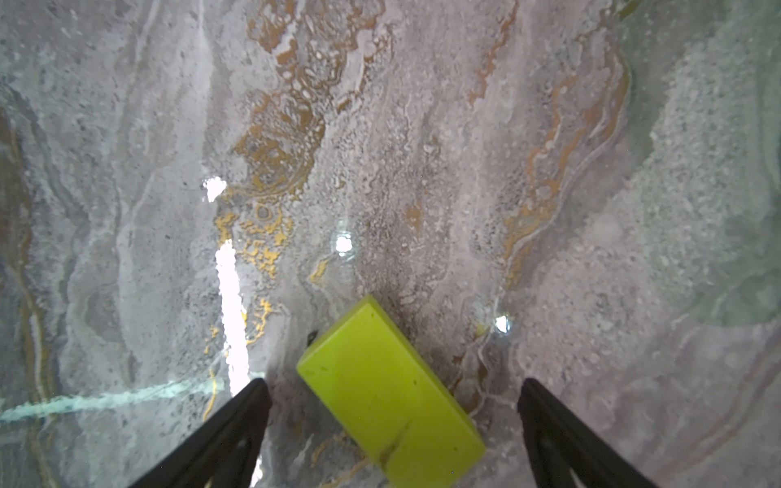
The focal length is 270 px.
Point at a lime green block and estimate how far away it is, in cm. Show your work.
Pixel: (362, 367)
Opposite edges: (352, 437), (431, 371)
Size in the image = √((431 - 352)² + (437 - 371)²) = 103 px
True size ≈ 3.1 cm
Distance from the camera = focal length × true size / size in the image = 270 × 3.1 / 103 = 8.1 cm
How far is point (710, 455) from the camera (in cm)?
11.0
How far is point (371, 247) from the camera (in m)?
0.100
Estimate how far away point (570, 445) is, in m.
0.069
